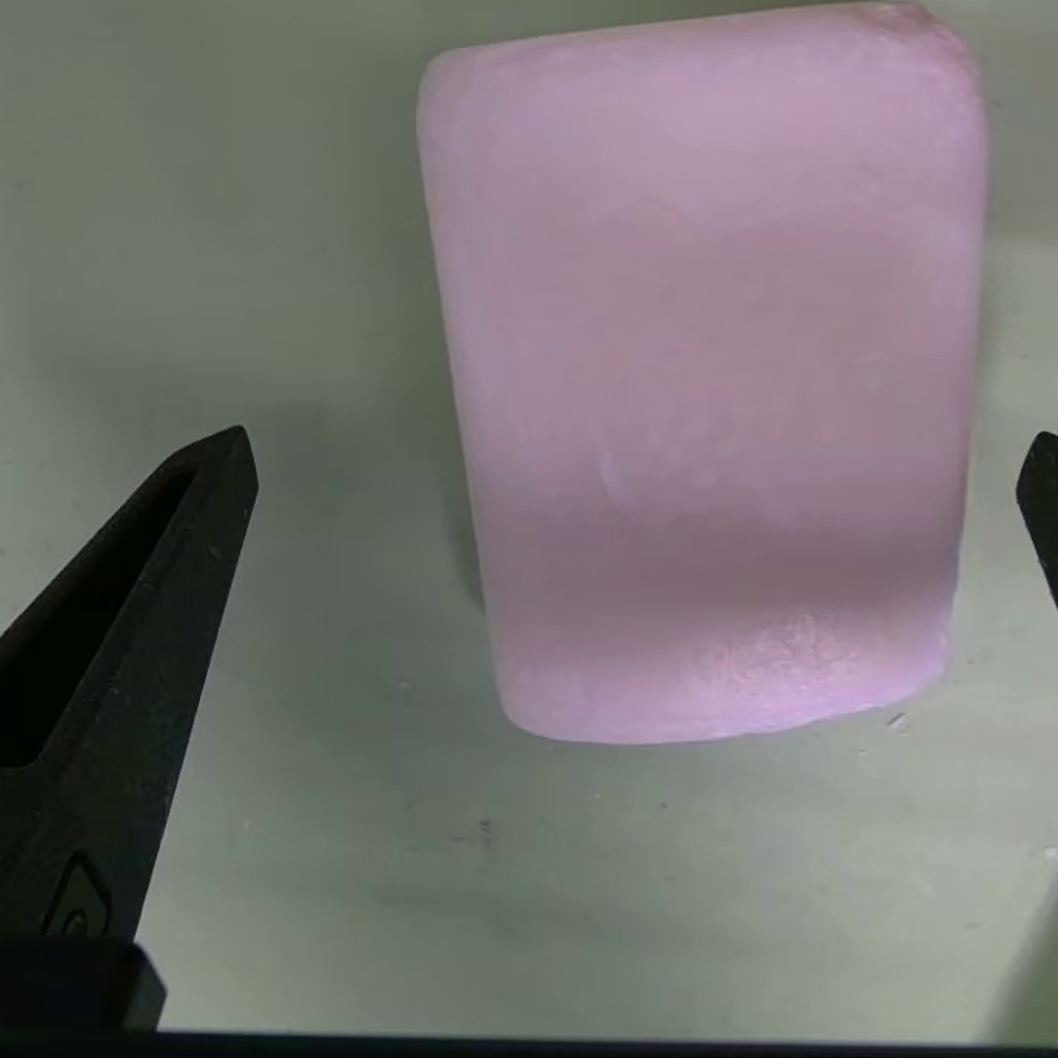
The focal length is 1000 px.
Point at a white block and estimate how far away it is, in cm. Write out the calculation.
Location: (699, 365)
Endpoints: (690, 21), (771, 731)
Size in the image = sqrt((771 - 690)**2 + (731 - 21)**2) = 715 px
True size ~ 8.5 cm
Depth = focal length * true size / size in the image = 1000 * 8.5 / 715 = 11.9 cm
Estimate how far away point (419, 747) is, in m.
0.163
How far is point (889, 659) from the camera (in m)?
0.127
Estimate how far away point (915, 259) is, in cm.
10.3
